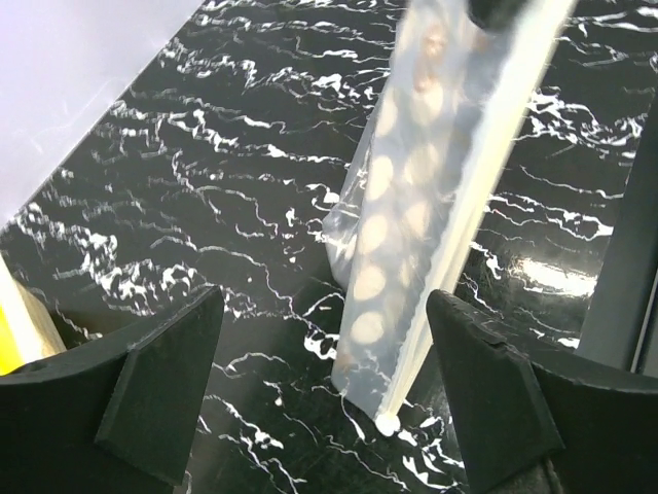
**How far does the spot at pixel (x=543, y=261) lie from the point of view of this shot in cm?**
Somewhere near 33.8cm.

**How far does the spot at pixel (x=587, y=22) lie from the point of view of this shot in cm?**
Somewhere near 45.0cm.

**How far does the spot at pixel (x=278, y=64) lie from the point of view of this shot in cm?**
Somewhere near 57.2cm.

**How far does the spot at pixel (x=92, y=189) lie from the point of view of this shot in cm?**
Somewhere near 55.4cm.

**How far does the spot at pixel (x=581, y=234) lie from the point of view of this shot in cm?**
Somewhere near 34.0cm.

**How far does the spot at pixel (x=242, y=336) lie from the point of view of this shot in cm?**
Somewhere near 38.3cm.

**is the camera less than 100cm away from the spot at pixel (x=82, y=65)**
Yes.

